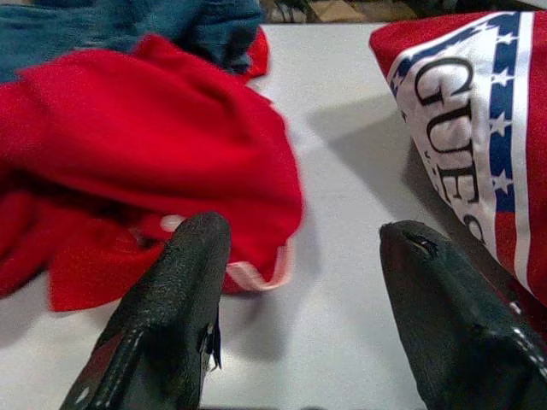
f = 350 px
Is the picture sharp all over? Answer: No, it's a bit grainy, and the fabric on the left looks soft and blurry.
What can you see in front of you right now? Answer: I see a crumpled red cloth, some blue denim-like fabric, and a red item with lettering and white stars, all on a pale surface between two black gripper fingers.
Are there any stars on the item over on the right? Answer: Yes, there are white stars on a dark blue band.
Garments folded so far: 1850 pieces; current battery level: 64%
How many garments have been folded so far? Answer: 1850 pieces
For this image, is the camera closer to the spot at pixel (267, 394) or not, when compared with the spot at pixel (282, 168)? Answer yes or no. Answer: yes
